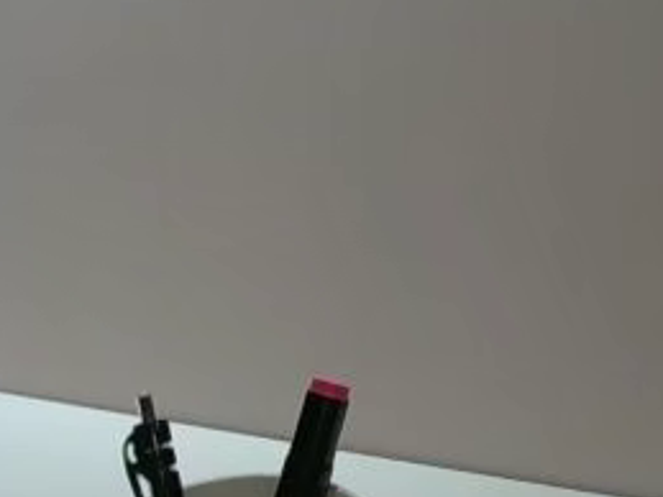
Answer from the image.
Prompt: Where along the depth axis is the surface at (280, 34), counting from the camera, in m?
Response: 0.539 m.

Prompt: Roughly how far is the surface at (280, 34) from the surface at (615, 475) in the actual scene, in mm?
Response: 296 mm.

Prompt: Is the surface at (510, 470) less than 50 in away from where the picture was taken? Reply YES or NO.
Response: YES.

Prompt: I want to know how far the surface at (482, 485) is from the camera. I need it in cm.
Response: 55.1 cm.

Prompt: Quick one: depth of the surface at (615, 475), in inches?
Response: 21.0 in.

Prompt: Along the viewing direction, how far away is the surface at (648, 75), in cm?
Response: 46.7 cm.

